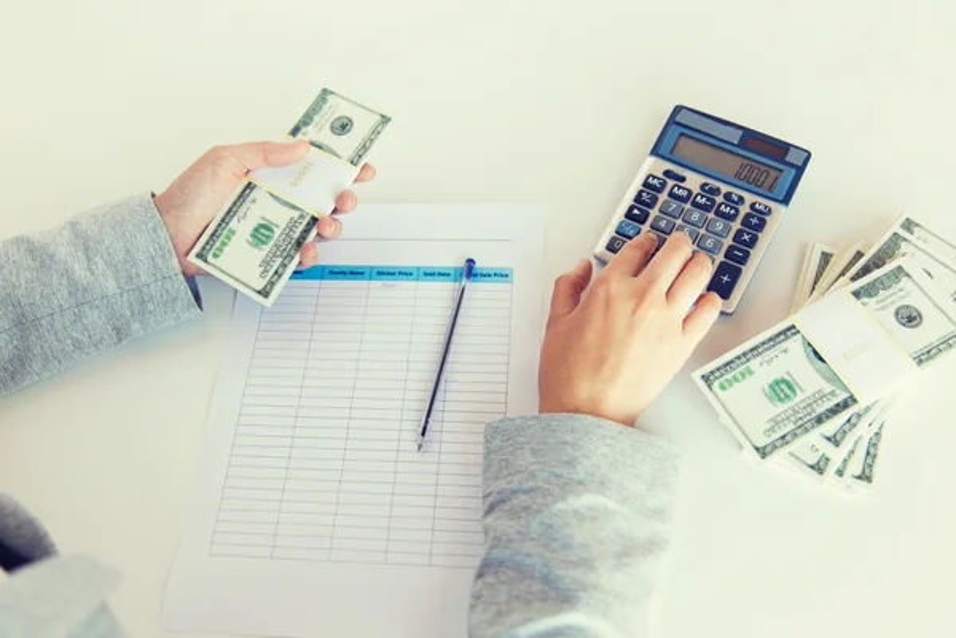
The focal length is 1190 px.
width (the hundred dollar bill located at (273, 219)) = 58mm
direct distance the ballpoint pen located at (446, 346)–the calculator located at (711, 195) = 213mm
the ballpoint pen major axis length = 136mm
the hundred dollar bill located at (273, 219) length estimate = 151mm
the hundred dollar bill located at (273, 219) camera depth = 813mm
